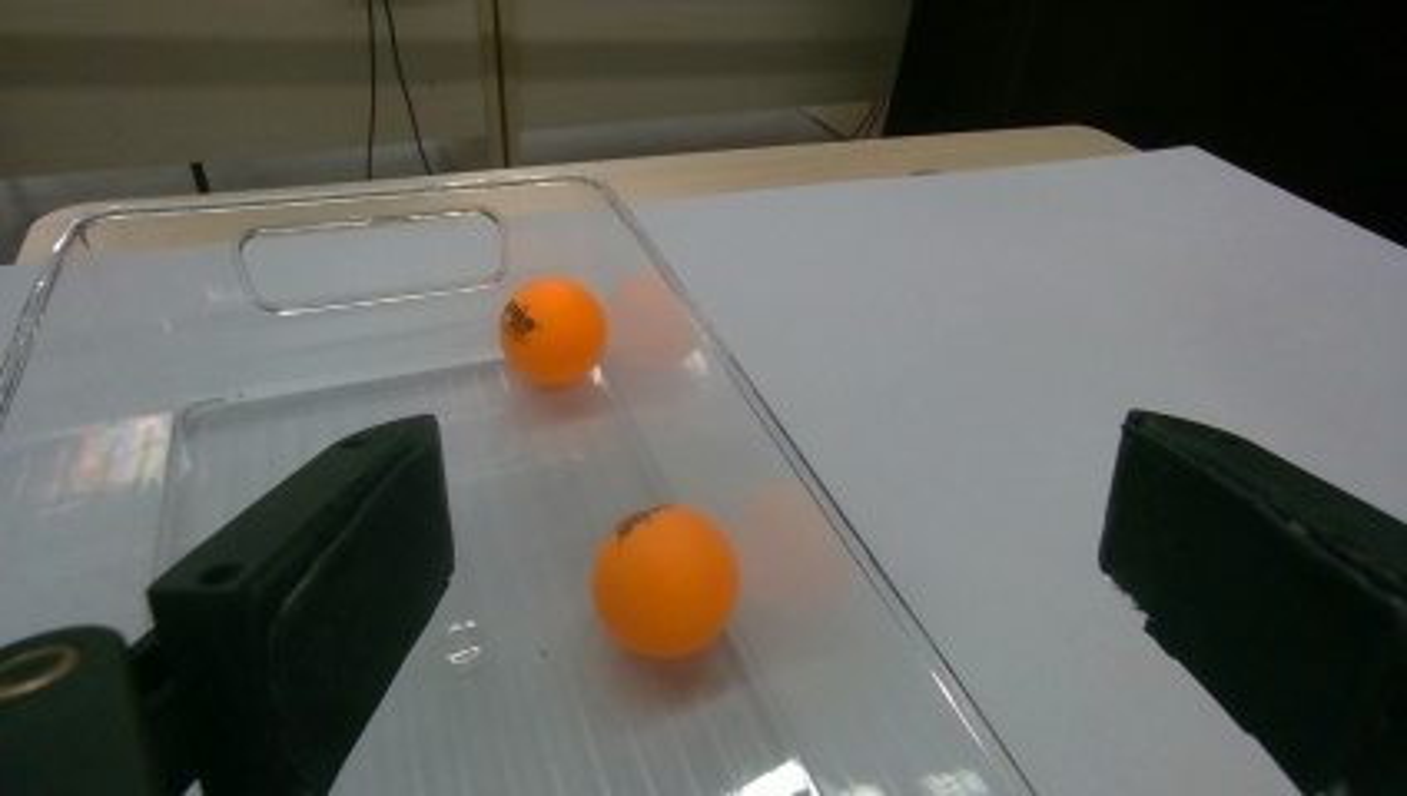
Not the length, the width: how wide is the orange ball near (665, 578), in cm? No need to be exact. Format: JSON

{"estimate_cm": 4}

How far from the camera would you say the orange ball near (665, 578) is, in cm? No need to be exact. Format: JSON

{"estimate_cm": 18}

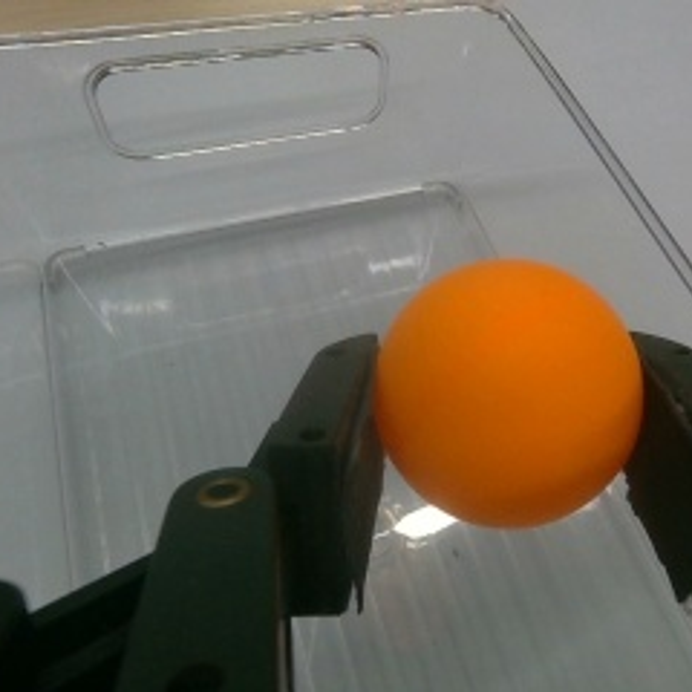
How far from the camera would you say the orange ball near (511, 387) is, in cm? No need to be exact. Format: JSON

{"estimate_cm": 7}

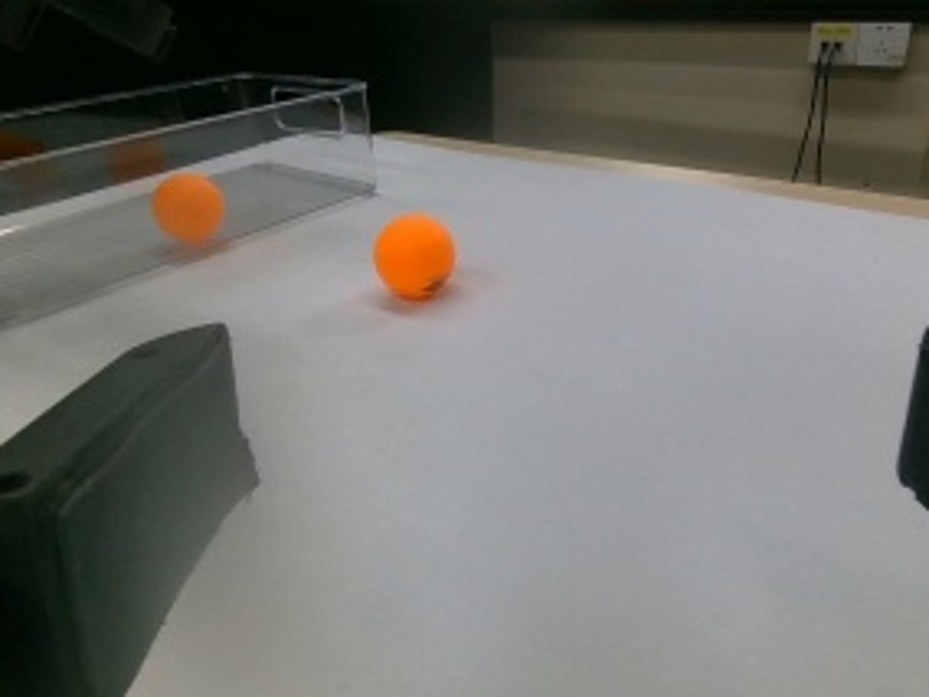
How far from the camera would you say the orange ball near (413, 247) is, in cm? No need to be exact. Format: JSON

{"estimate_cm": 33}

